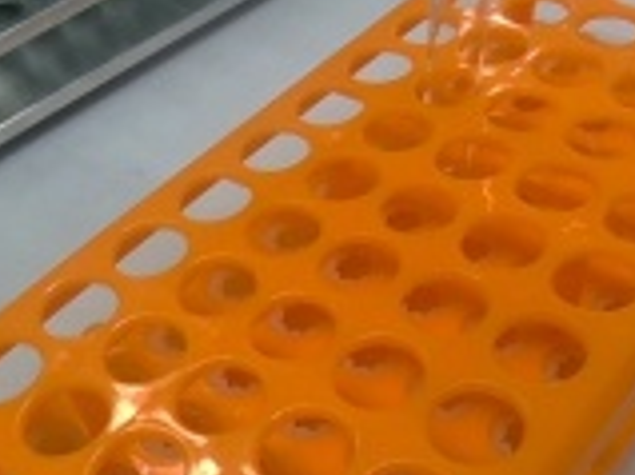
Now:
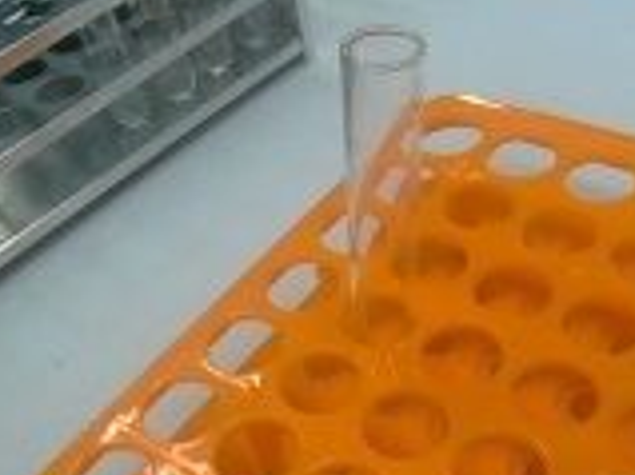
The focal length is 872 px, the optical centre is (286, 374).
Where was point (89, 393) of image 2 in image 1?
hidden
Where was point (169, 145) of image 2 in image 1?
[237, 7]
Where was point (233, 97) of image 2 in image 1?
out of view
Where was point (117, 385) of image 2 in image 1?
hidden
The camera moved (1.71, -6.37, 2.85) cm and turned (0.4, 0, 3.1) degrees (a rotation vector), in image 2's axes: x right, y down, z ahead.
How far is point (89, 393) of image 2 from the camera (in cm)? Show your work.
In image 1: hidden, so can't triangulate
Depth ≈ 27.1 cm
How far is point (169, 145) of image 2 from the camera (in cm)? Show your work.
In image 1: (237, 7)
Lens distortion: small
With the camera's turn undone = (237, 7) rotated by (-0.4, 0, -3.1) degrees = (218, 17)
Disparity in y = 17 - 145 = -128 px
Pixels from centre = 17 - 374 = -357 px
Depth = (focal length * move down - pixels from centre * move ahead) / disparity = (872 * (-6.37) - (-357) * 2.85) / (-128) = (-5554.64 - (-1017.45)) / (-128) = -4537.19 / (-128) = 35.4 cm
